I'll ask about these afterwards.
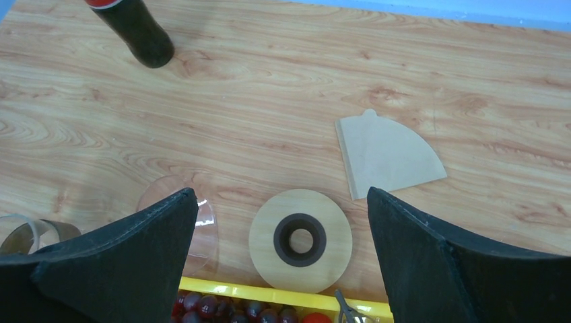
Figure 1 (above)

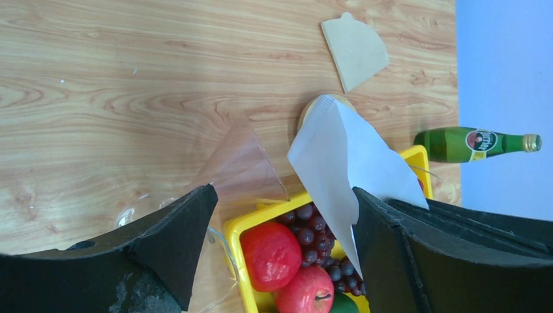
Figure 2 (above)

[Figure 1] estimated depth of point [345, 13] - 18.4 inches.
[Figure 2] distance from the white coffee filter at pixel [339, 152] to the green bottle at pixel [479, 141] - 17.9 inches.
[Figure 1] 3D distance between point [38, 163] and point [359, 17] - 21.9 inches.
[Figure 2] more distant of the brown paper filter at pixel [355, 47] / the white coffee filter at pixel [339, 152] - The brown paper filter.
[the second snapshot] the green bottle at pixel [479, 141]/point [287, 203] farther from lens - The green bottle at pixel [479, 141].
